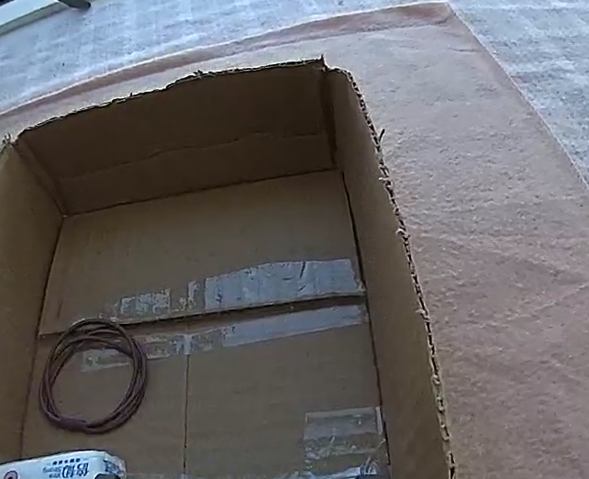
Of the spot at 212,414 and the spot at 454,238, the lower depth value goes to the spot at 212,414.
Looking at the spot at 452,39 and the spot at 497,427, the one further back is the spot at 452,39.
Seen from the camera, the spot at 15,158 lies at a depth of 25.7 centimetres.
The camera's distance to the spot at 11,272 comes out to 23.9 centimetres.
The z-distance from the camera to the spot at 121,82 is 39.1 centimetres.
